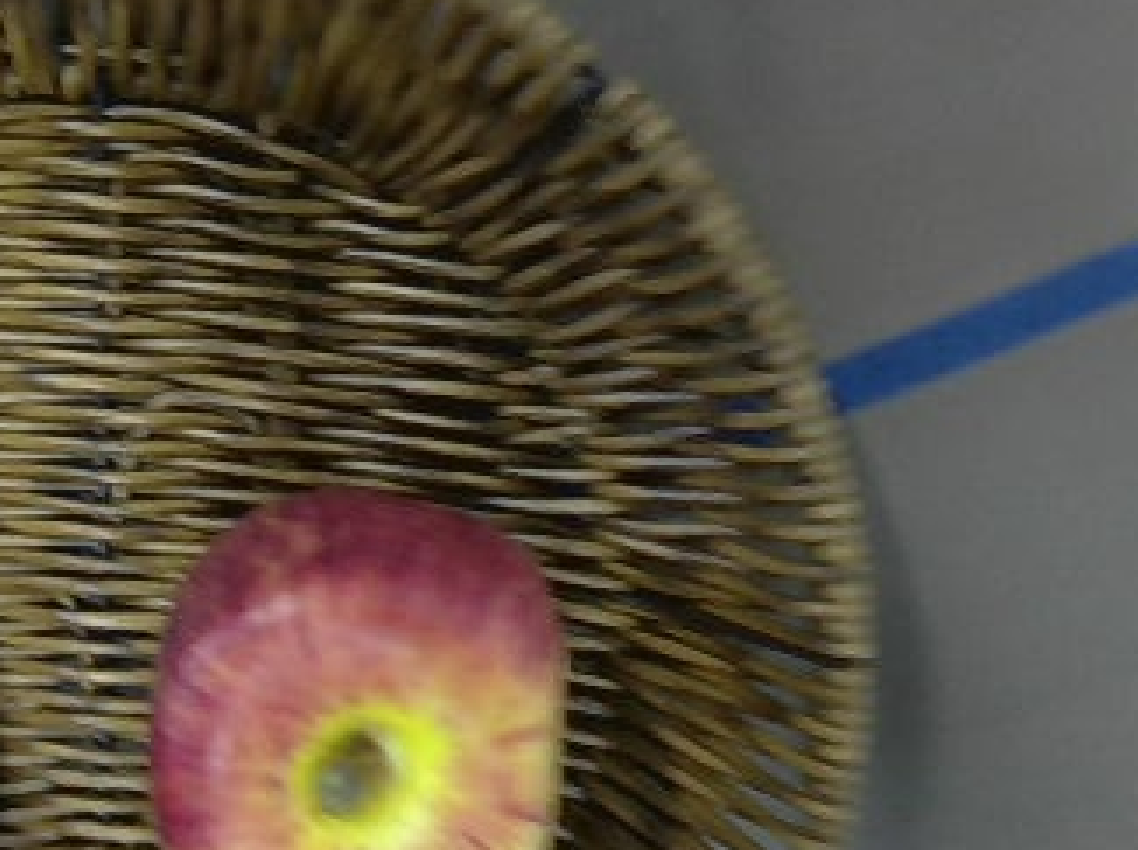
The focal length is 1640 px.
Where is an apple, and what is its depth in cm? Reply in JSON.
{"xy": [358, 690], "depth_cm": 22.4}
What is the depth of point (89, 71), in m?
0.27
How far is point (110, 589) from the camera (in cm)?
28.7
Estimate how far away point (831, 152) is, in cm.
27.9
